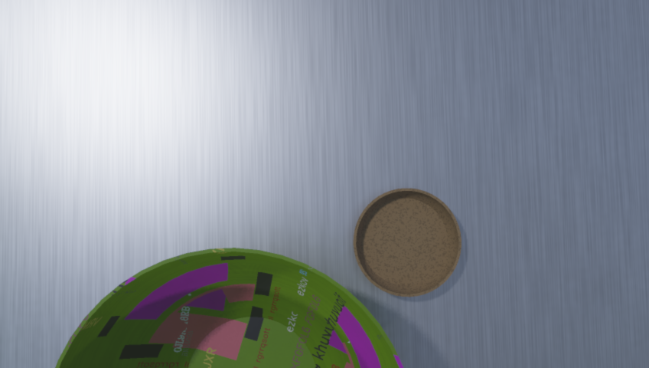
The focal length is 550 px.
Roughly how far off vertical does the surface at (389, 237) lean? about 90°
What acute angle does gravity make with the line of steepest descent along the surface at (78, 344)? about 6°
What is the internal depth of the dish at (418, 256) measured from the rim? about 0.01 m
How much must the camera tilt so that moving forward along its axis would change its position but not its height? about 87°
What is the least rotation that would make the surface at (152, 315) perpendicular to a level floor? about 33°
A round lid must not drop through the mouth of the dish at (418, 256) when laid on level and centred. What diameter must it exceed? about 0.06 m
